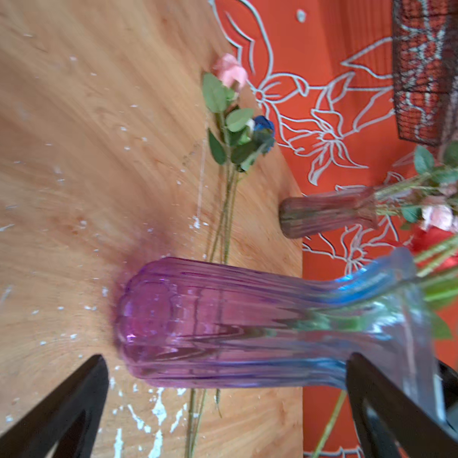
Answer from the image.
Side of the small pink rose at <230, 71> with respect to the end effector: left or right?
right
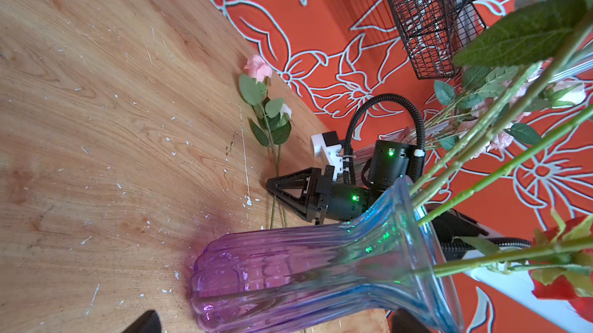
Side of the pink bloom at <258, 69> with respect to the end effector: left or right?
left
